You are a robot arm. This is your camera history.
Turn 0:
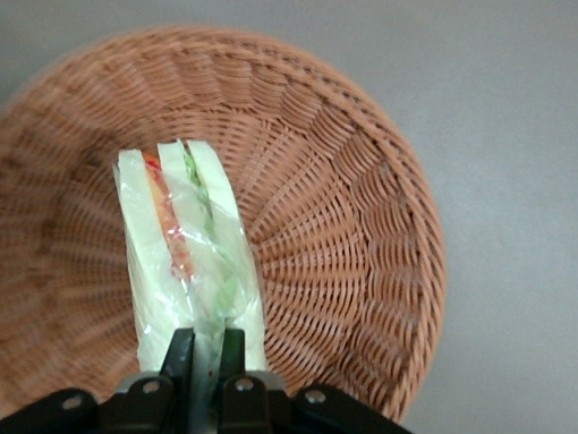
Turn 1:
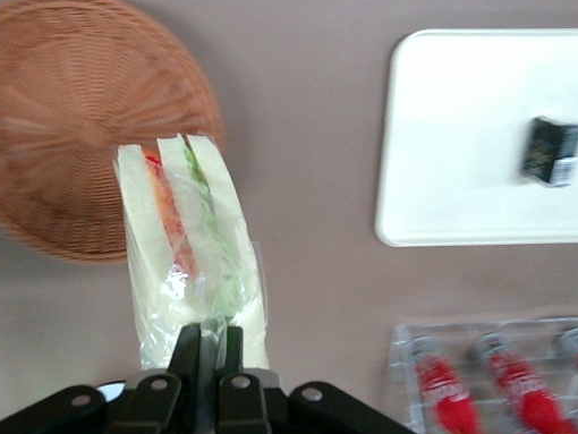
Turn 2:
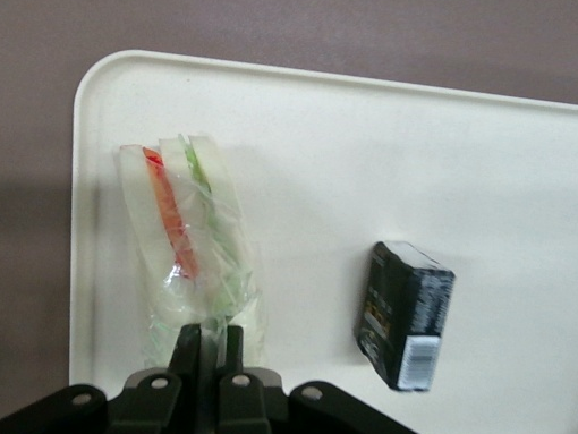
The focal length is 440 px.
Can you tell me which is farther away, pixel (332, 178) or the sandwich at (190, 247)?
Pixel (332, 178)

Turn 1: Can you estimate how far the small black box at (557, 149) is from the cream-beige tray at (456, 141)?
Around 4.2 inches

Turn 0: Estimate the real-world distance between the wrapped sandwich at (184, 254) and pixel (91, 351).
Around 6.6 inches

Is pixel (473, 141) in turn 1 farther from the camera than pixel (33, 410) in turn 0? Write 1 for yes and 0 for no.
1

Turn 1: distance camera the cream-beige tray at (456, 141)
Around 21.4 inches

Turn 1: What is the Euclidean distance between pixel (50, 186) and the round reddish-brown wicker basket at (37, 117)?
Around 3.3 inches

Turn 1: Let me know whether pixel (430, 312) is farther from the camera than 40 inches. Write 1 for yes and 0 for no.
0

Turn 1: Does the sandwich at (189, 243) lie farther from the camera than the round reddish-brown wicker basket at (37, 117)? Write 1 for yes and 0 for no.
0

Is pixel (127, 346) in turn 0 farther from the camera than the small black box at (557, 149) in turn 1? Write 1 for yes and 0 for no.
0

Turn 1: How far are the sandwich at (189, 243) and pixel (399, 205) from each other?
Around 17.0 inches

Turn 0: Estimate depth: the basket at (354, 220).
Around 11.6 inches

